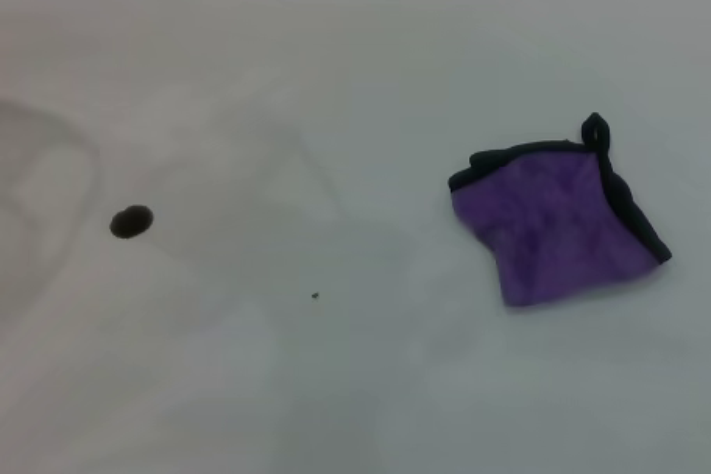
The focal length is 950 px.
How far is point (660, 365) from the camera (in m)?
0.543
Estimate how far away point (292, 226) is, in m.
0.623
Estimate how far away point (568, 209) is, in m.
0.602
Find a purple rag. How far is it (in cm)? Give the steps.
Position in the image: (557, 236)
Edge pixels: (488, 249), (624, 183)
Span in the image = sqrt((624 - 488)^2 + (249 - 183)^2) = 151 px
Real span: about 9.8 cm
Distance = focal length * real span / span in the image = 950 * 9.8 / 151 = 61.7 cm
